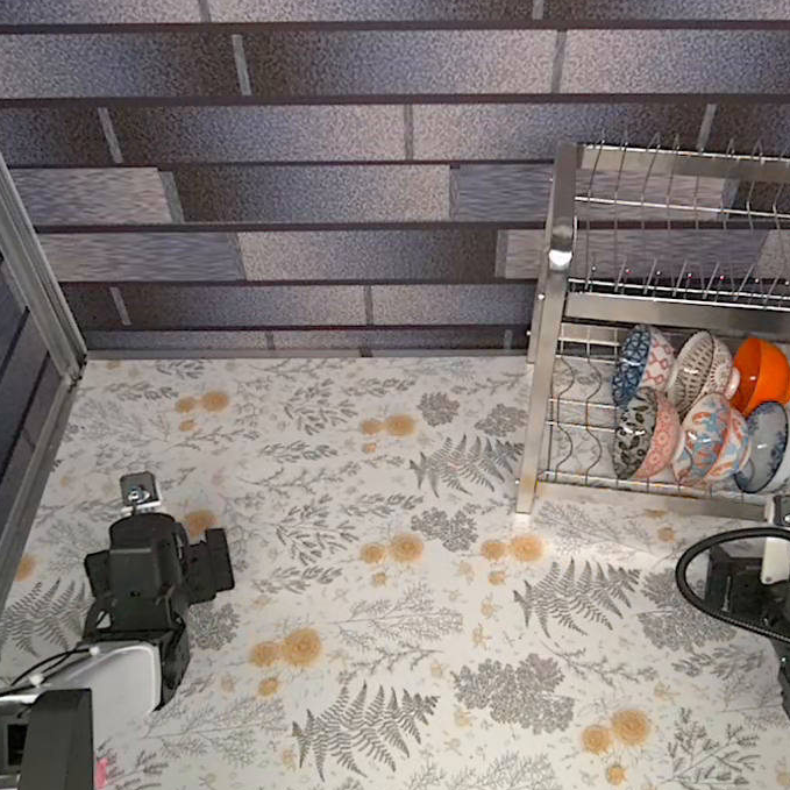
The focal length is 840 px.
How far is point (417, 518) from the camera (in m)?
1.059
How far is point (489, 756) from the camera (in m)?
0.873
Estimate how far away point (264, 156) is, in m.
1.033
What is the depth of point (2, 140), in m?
1.005
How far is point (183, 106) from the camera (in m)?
0.982
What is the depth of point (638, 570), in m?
1.011
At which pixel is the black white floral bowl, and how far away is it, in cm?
(632, 421), 109.4 cm
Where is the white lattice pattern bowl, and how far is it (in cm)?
(692, 364), 115.8 cm
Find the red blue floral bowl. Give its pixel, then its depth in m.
(712, 436), 1.076 m
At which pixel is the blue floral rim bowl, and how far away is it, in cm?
(771, 450), 106.3 cm
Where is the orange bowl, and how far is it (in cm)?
(763, 374), 106.1 cm
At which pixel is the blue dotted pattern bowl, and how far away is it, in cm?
(635, 350), 116.1 cm
